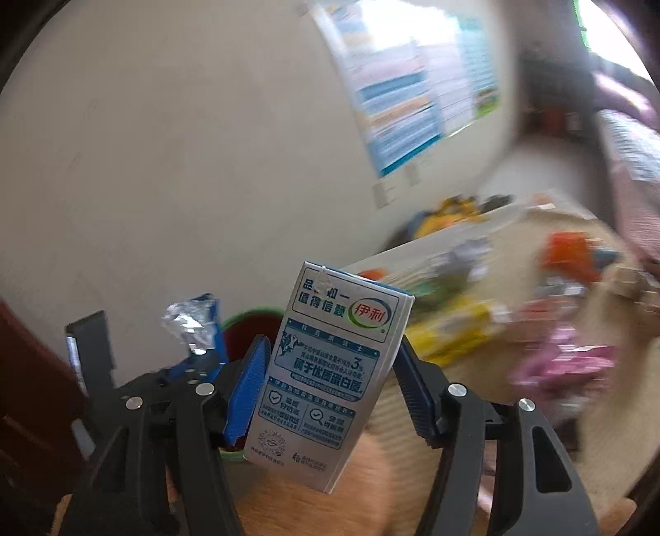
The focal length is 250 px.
Q: I'd like to know which is nearer the camera: the point at x=194, y=184 or the point at x=282, y=388. Use a full sentence.
A: The nearer to the camera, of the point at x=194, y=184 and the point at x=282, y=388, is the point at x=282, y=388.
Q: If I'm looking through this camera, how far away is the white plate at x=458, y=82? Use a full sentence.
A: I can't see the white plate here.
Q: Point to a wrapper, then give the depth in metres.
A: x=194, y=322, 0.240 m
Q: Which is nearer in depth, the point at x=517, y=108 or the point at x=287, y=463? Use a full sentence.
A: Out of the point at x=517, y=108 and the point at x=287, y=463, closest to the camera is the point at x=287, y=463.
